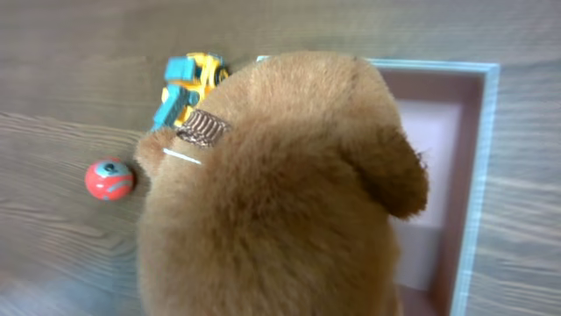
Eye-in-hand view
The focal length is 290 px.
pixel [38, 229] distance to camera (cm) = 48.8
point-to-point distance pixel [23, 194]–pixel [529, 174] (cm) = 74.3
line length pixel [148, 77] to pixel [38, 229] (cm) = 33.1
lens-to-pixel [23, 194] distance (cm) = 51.4
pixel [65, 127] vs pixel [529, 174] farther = pixel [65, 127]
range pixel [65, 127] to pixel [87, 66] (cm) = 11.5
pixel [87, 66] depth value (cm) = 49.7
